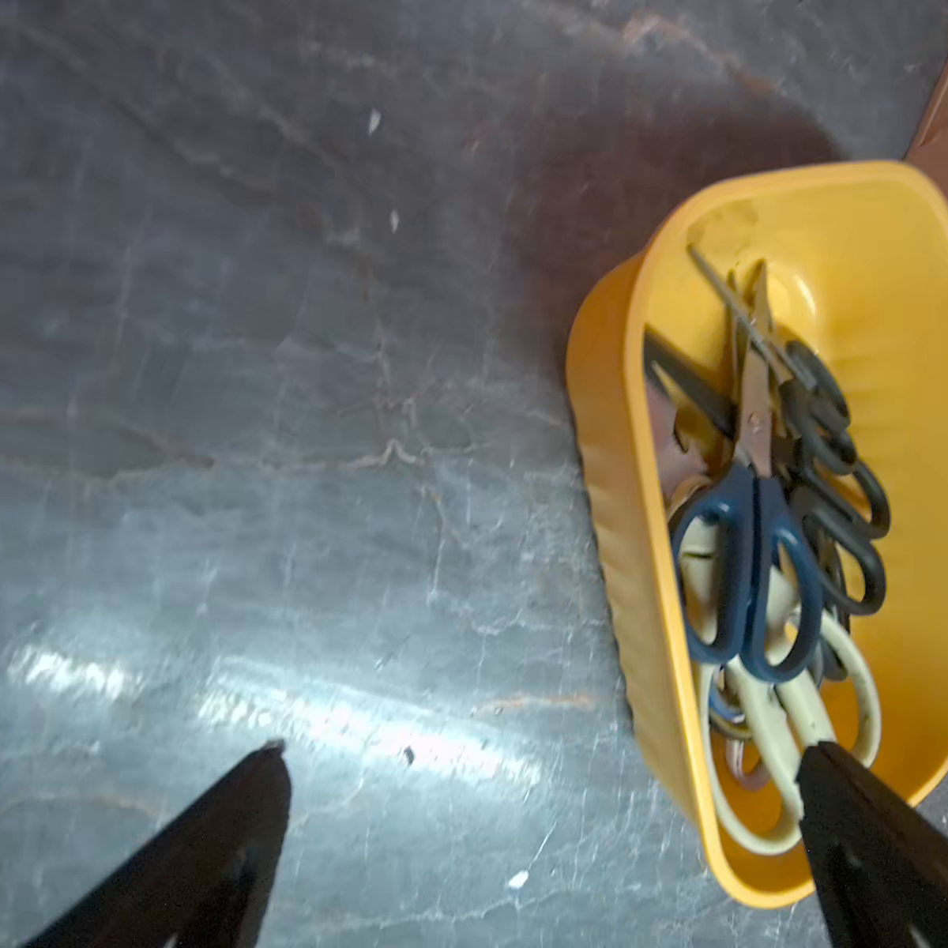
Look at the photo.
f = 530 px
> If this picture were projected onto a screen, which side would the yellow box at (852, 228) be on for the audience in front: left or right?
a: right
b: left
a
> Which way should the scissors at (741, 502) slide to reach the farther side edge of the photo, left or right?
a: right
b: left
b
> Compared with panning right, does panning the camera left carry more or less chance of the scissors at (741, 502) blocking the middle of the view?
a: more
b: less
b
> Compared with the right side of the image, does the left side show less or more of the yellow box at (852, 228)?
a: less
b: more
a
